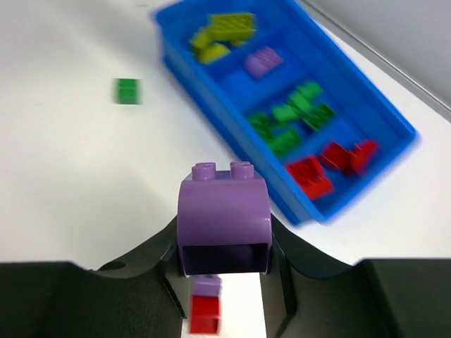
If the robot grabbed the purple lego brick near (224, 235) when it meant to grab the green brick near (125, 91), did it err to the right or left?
right
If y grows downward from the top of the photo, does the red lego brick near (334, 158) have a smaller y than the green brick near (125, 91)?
no
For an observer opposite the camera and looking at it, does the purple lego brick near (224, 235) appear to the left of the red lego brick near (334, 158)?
no
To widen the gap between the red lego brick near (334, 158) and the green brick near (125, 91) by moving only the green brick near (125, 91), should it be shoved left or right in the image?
left
